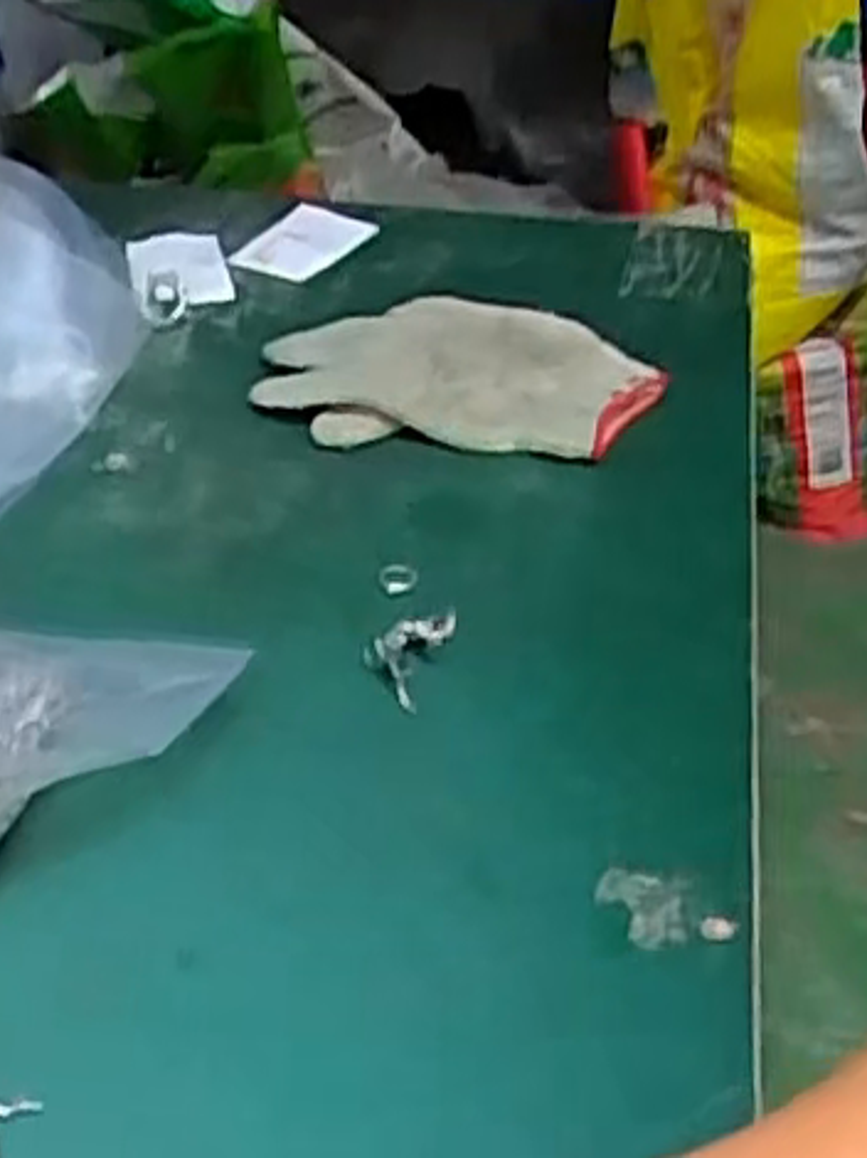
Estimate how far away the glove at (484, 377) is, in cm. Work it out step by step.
Endpoints: (264, 359), (668, 378)
True size: about 19.2 cm
Size in pixels = sqrt((668 - 264)^2 + (378 - 359)^2) = 404 px
Focal length: about 1460 px
Distance from the camera = focal length * true size / size in pixels = 1460 * 19.2 / 404 = 69.4 cm
